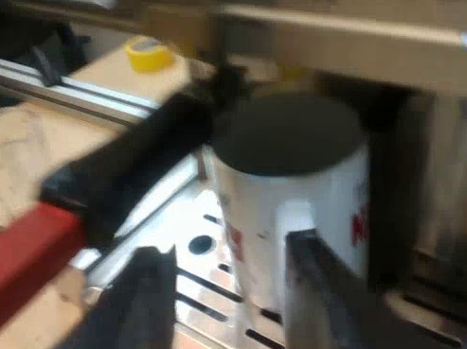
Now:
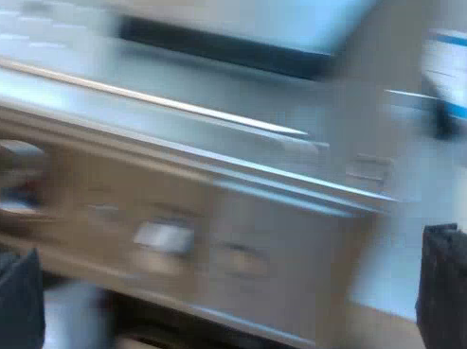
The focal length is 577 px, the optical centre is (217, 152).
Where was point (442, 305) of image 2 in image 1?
on the gripper
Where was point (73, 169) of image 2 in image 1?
out of view
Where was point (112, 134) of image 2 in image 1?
out of view
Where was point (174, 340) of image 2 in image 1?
out of view
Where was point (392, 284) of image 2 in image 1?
out of view
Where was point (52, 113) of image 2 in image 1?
out of view
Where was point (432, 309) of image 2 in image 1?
on the gripper
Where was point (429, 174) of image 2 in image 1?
out of view
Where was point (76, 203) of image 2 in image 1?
out of view
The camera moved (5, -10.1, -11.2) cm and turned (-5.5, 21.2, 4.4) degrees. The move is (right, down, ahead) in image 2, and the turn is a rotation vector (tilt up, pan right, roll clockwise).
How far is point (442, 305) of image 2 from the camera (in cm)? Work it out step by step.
Match in image 1: it moves with the camera, so can't triangulate
Depth by eye ≈ 10.5 cm
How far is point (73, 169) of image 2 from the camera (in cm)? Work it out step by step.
Match in image 1: out of view, so can't triangulate
Depth by eye ≈ 23.8 cm
